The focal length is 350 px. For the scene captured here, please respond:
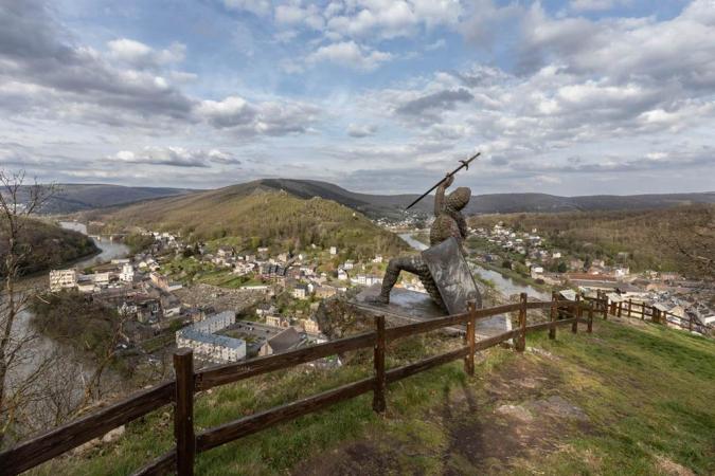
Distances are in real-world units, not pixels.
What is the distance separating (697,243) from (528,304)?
3983 mm

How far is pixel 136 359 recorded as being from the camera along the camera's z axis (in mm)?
23969

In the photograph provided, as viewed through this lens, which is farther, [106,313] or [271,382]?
[106,313]

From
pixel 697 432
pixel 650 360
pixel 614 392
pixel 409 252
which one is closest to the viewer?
pixel 697 432

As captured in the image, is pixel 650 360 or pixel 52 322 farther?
pixel 52 322

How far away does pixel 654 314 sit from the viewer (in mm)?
16297

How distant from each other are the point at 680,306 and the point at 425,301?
4262cm

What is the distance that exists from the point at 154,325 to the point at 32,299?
1402 inches

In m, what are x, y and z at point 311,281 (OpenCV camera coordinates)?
(-9.41, 9.08, 71.69)

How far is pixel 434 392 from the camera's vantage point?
5.12 m

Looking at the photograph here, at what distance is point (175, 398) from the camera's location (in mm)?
2787

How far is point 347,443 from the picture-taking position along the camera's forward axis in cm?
382

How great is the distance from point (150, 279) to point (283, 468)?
84021 mm

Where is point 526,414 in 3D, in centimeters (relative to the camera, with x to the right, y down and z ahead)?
(233, 242, 477)

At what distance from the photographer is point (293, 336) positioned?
117 feet

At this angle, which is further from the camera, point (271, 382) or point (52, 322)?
point (52, 322)

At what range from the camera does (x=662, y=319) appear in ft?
55.3

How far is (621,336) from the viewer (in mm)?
11125

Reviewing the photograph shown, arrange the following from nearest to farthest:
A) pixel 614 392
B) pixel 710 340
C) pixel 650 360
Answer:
pixel 614 392, pixel 650 360, pixel 710 340

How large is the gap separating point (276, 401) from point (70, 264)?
8882cm

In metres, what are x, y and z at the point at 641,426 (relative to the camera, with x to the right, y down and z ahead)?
(3.88, 2.59, 4.75)

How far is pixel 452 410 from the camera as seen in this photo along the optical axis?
15.5 feet

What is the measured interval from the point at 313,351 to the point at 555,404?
3909 millimetres
